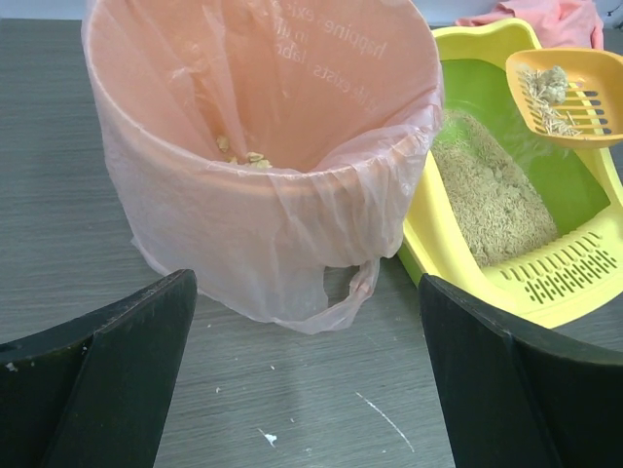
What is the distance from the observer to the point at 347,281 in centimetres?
43.8

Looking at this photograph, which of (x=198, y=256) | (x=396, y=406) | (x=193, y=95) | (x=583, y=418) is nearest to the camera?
(x=583, y=418)

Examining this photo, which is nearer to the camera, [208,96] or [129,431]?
[129,431]

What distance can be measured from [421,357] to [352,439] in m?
0.113

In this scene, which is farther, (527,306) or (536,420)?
(527,306)

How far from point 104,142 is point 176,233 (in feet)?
0.239

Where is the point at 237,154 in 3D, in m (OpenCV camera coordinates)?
(-0.085, -0.091, 0.435)

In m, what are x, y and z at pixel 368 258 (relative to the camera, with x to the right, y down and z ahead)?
(0.051, 0.022, 0.343)

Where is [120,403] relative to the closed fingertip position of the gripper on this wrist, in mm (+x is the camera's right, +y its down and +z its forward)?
(-44, 23, -59)

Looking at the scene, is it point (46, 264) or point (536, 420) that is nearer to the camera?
point (536, 420)

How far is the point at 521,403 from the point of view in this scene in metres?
0.077

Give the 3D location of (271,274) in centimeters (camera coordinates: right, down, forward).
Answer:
(-2.9, 2.9, 27.8)

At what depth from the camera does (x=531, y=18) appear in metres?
0.599

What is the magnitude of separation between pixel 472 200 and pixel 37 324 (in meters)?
0.518

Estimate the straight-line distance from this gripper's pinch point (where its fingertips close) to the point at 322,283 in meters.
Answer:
0.251

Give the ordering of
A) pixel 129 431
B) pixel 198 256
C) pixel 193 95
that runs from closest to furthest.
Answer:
pixel 129 431
pixel 198 256
pixel 193 95

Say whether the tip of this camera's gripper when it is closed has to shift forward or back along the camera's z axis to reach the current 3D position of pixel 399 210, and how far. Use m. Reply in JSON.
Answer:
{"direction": "forward", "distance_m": 0.103}

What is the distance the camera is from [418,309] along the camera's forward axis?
44.2 cm

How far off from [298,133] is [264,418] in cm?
29.2

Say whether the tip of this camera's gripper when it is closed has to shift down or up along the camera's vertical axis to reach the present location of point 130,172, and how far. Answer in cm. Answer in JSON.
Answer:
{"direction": "up", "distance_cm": 5.5}

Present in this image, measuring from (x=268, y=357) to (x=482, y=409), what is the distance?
32.6cm

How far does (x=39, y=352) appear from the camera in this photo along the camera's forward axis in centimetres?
6.8

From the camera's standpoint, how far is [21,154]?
0.458 meters

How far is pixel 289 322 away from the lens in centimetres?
33.4

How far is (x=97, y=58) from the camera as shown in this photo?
0.754 ft

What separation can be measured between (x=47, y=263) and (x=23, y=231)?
0.050 m

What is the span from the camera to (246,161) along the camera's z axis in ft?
1.449
